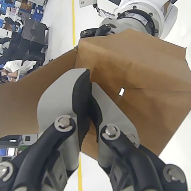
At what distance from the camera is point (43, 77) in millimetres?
142

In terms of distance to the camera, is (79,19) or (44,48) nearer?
(79,19)

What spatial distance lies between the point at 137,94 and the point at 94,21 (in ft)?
8.413

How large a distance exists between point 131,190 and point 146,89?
8.4 cm

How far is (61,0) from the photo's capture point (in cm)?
413.8

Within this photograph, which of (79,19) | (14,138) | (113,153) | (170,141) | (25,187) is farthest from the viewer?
(14,138)

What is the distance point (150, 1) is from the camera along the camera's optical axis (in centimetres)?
26.4

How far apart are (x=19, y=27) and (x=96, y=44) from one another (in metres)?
5.064

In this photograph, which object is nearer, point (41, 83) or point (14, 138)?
point (41, 83)

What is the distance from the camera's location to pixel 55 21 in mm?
4294

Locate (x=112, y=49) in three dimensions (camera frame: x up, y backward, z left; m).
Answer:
(0.036, -0.134, -0.013)

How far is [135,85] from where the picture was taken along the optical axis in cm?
13.6

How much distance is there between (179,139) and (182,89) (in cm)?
39.5

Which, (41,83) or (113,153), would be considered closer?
(113,153)

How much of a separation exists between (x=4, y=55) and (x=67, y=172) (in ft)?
13.754

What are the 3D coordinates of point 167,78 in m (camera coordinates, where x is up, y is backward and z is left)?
(0.013, -0.129, -0.053)

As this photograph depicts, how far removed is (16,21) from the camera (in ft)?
14.477

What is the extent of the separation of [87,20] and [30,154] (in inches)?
113.07

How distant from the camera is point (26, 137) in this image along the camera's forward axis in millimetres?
3017

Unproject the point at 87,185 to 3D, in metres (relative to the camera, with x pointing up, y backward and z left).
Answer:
(-0.979, -1.936, 0.084)

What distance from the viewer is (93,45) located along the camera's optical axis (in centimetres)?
13.4

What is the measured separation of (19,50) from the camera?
3.852 metres

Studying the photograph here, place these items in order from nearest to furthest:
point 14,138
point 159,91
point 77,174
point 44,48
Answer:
point 159,91, point 77,174, point 14,138, point 44,48
